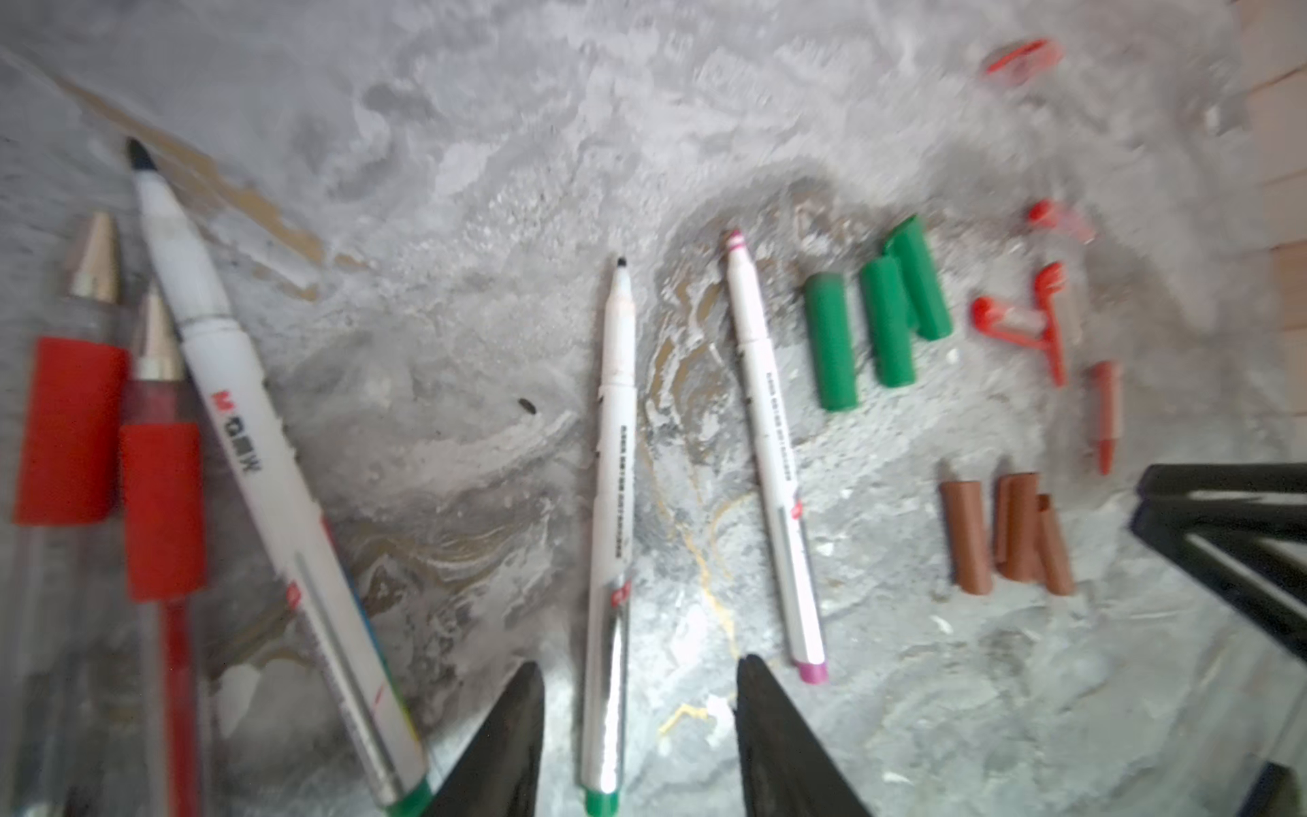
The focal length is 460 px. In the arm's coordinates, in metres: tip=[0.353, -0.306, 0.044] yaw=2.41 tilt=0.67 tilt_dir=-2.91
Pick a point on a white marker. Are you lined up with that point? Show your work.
White marker: pixel (224, 367)
Spot straight below the gripper: (601, 632)
Error right in the image ≈ -0.076 m
Error up in the image ≈ 0.059 m
Image right, in the arm's axes = (cos(yaw), sin(yaw)) = (cos(2.41), sin(2.41)) = (-0.744, 0.668)
Image up, in the arm's axes = (-sin(yaw), cos(yaw)) = (-0.668, -0.744)
Move = error right × image right + error up × image up = -0.076 × (-0.744, 0.668) + 0.059 × (-0.668, -0.744) = (0.017, -0.095) m
New position = tip + move = (0.353, -0.306) + (0.017, -0.095) = (0.370, -0.401) m
Distance to move = √(0.017² + (-0.095)²) = 0.097 m
Lined up (within 0.02 m)? 0.097 ≥ 0.02, so no
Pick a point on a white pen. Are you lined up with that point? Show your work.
White pen: pixel (778, 469)
Spot straight below the gripper: (601, 632)
Error right in the image ≈ 0.051 m
Error up in the image ≈ 0.039 m
Image right, in the arm's axes = (cos(yaw), sin(yaw)) = (cos(2.41), sin(2.41)) = (-0.744, 0.668)
Image up, in the arm's axes = (-sin(yaw), cos(yaw)) = (-0.668, -0.744)
Move = error right × image right + error up × image up = 0.051 × (-0.744, 0.668) + 0.039 × (-0.668, -0.744) = (-0.064, 0.005) m
New position = tip + move = (0.353, -0.306) + (-0.064, 0.005) = (0.289, -0.301) m
Distance to move = √((-0.064)² + 0.005²) = 0.064 m
Lined up (within 0.02 m)? 0.064 ≥ 0.02, so no
